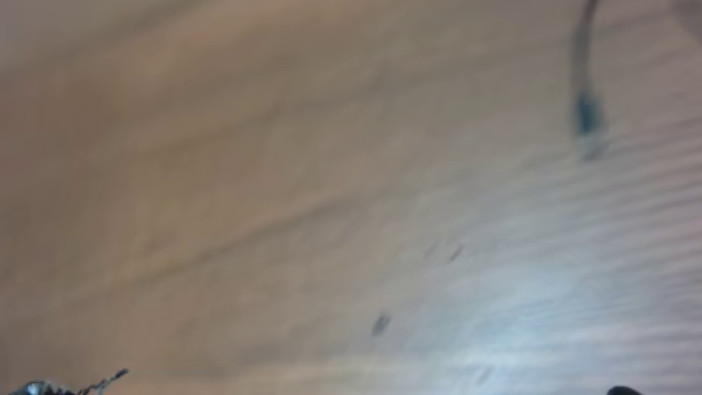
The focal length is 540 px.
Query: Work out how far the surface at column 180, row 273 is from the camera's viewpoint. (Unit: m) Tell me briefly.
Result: About 0.440 m.
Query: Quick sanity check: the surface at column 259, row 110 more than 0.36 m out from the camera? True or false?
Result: true
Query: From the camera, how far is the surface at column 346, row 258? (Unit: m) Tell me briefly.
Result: Its depth is about 0.391 m.
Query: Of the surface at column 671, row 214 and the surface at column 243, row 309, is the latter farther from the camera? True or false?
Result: true
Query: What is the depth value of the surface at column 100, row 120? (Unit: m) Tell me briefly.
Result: It's roughly 0.544 m from the lens.
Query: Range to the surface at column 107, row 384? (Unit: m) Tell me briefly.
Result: About 0.428 m.
